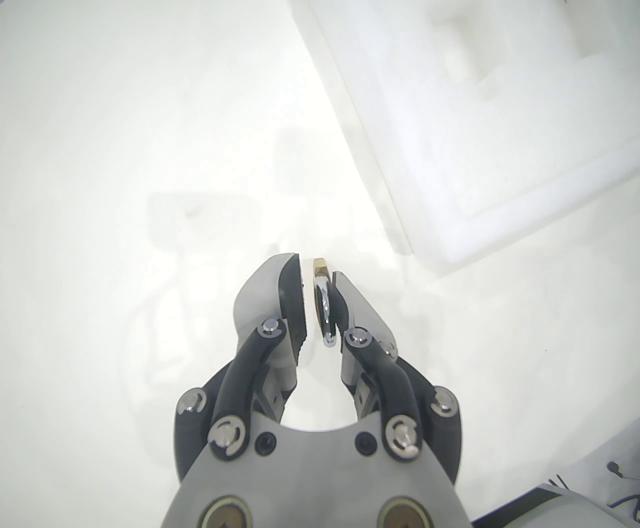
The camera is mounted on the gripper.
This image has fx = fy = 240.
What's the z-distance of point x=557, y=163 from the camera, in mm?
Looks like 134 mm.
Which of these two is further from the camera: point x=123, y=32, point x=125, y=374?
Looks like point x=125, y=374.
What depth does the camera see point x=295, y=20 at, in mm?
Close to 137 mm.
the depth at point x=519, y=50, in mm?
It's roughly 124 mm from the lens.
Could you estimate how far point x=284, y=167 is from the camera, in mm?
154 mm or so.
